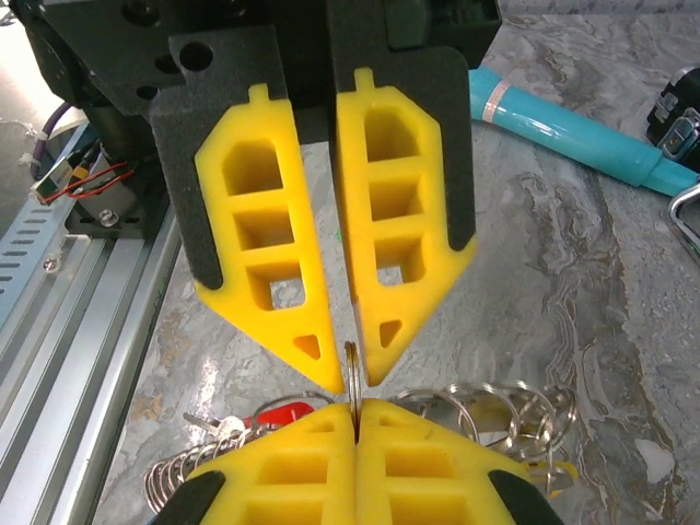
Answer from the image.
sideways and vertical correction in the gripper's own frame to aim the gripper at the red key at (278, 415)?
1.6 in left / 4.1 in down

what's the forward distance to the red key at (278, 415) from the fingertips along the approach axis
4.3 in

